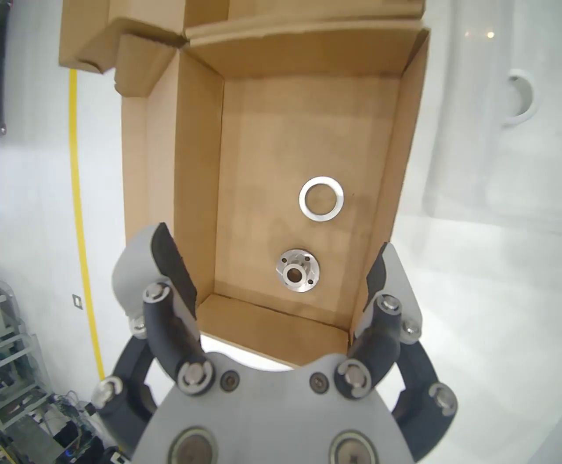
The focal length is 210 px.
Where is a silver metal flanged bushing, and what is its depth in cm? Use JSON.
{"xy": [297, 266], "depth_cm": 24.9}
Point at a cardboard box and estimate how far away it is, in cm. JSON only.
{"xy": [246, 113], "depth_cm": 25.6}
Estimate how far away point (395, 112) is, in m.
0.203
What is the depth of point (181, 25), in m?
0.195
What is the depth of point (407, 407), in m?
0.063
